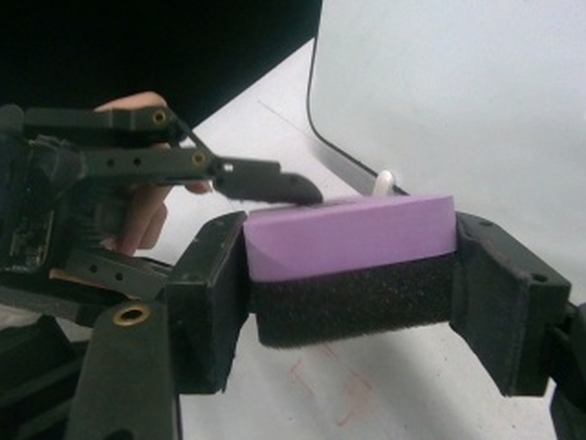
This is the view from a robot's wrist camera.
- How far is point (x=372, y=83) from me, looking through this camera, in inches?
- Roughly 9.4 inches
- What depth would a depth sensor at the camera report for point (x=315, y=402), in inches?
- Roughly 7.9 inches
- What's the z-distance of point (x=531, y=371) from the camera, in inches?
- Roughly 2.8 inches
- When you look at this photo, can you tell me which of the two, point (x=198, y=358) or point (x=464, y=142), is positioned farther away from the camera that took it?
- Point (x=464, y=142)
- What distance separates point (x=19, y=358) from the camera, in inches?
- Roughly 16.1 inches
